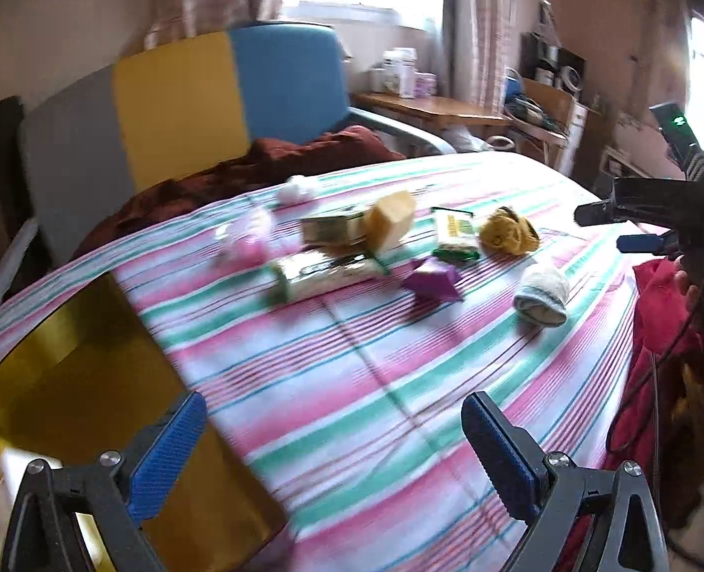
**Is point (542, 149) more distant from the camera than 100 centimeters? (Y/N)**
Y

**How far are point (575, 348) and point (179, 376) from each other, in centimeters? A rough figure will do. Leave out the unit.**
36

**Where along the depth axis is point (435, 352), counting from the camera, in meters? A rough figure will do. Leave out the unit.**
0.24

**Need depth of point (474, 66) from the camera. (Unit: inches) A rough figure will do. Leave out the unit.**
46

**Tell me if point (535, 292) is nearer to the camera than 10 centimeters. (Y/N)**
N

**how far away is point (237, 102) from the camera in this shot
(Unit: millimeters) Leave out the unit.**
764

